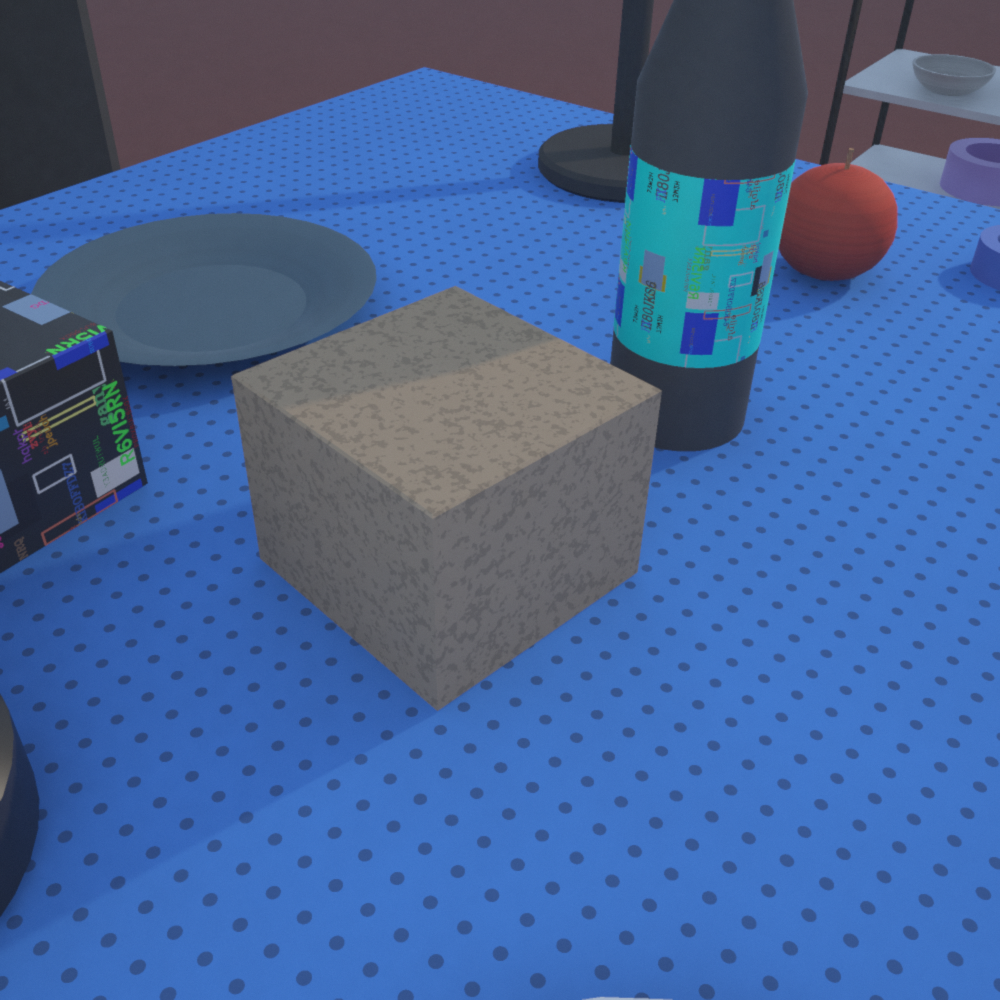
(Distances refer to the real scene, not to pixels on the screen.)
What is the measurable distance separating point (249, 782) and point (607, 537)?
0.135 m

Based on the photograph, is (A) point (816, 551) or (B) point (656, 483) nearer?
(A) point (816, 551)

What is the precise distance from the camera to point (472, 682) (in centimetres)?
32.8

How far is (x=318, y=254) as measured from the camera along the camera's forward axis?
21.63 inches

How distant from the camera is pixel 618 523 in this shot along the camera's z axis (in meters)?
0.347

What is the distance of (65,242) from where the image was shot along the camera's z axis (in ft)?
1.914

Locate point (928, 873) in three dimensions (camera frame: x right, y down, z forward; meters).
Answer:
(0.115, 0.100, 0.282)

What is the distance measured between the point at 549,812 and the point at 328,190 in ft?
1.534

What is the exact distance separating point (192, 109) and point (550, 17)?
1455 millimetres

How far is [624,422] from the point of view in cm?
32.1

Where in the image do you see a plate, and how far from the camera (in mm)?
(212, 286), 536 mm

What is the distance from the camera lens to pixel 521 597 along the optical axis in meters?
0.326

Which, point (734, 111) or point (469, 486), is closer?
point (469, 486)

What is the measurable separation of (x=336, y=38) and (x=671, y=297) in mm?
3359

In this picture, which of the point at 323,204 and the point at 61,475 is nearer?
the point at 61,475

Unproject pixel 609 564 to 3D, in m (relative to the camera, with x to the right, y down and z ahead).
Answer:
(0.037, 0.022, 0.356)

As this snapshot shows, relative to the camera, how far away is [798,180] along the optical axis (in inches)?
21.40

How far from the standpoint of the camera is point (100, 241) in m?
0.544
